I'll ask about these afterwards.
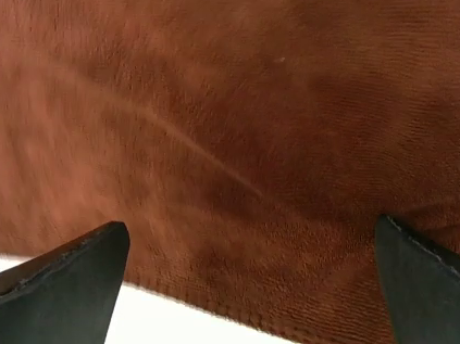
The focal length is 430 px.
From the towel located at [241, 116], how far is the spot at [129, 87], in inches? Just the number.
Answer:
1.7
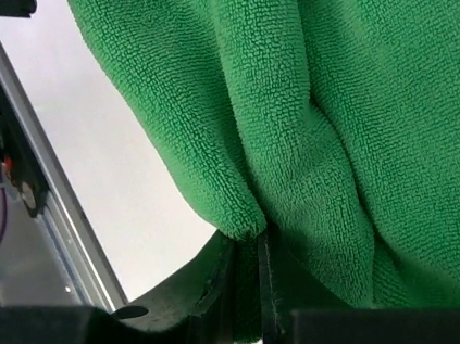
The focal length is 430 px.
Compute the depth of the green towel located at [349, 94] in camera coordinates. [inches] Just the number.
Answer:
4.9
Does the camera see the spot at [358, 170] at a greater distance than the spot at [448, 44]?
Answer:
yes
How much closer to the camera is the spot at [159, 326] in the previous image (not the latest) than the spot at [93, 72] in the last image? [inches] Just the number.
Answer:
2.3
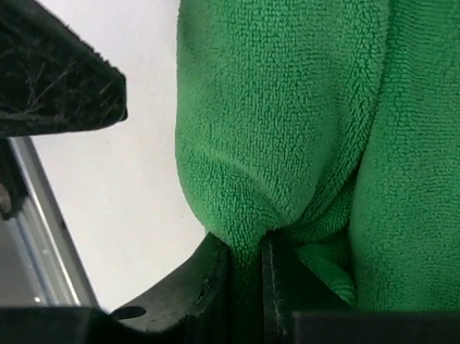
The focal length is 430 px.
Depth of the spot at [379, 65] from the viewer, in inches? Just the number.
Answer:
4.8
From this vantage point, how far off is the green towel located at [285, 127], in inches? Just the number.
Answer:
4.7
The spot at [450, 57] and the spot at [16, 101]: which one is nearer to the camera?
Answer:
spot at [16, 101]
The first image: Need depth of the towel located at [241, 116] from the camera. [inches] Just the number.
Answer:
5.5
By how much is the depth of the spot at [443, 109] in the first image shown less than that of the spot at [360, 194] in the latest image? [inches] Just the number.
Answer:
1.0
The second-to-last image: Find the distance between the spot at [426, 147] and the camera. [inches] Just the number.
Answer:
4.5
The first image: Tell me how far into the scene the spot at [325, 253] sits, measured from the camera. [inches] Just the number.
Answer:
5.6
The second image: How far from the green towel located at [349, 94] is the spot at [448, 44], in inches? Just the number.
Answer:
1.2
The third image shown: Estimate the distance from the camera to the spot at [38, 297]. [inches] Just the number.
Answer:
16.8
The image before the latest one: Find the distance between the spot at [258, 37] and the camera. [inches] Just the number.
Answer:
4.6
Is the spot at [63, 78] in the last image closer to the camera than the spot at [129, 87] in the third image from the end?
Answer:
yes
